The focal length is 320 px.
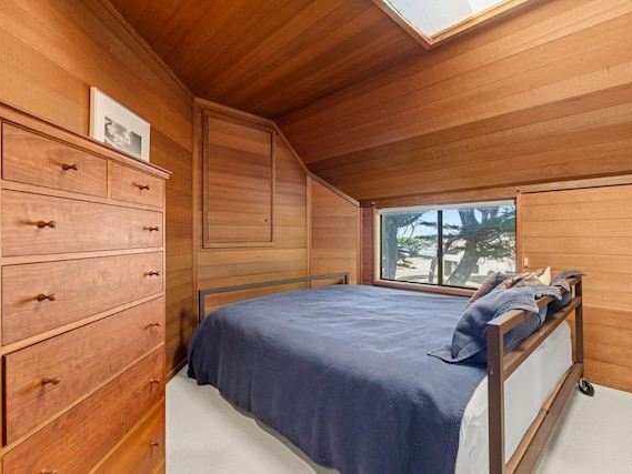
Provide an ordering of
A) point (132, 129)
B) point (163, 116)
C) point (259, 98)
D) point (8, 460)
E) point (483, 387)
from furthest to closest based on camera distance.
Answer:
point (259, 98)
point (163, 116)
point (132, 129)
point (483, 387)
point (8, 460)

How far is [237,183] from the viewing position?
3.40 meters

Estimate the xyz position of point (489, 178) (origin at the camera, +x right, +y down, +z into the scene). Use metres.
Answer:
(1.60, -0.54, 2.96)

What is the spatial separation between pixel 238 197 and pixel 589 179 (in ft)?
10.1

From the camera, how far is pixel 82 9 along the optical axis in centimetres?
170

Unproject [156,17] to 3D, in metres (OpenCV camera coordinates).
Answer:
(-1.00, -1.37, 2.01)

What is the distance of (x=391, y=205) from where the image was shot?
154 inches

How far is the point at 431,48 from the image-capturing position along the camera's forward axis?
2.16 meters

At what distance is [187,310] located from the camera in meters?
2.93

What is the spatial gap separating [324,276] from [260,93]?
2.08 meters

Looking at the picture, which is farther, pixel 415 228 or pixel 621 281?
pixel 415 228

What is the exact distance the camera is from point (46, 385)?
0.79 metres

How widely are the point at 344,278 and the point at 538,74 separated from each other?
274 cm

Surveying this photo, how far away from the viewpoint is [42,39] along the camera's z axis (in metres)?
1.47

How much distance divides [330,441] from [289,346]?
1.62ft

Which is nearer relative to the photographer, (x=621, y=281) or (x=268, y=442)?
(x=268, y=442)

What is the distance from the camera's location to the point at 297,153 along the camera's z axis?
155 inches

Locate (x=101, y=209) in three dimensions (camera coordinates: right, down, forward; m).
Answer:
(-0.66, -0.09, 0.98)

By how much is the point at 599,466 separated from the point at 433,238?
247 centimetres

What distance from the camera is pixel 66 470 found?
2.80 ft

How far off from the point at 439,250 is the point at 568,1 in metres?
2.48

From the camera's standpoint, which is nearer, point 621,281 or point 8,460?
point 8,460

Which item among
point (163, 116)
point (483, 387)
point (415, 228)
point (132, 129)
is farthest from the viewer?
point (415, 228)
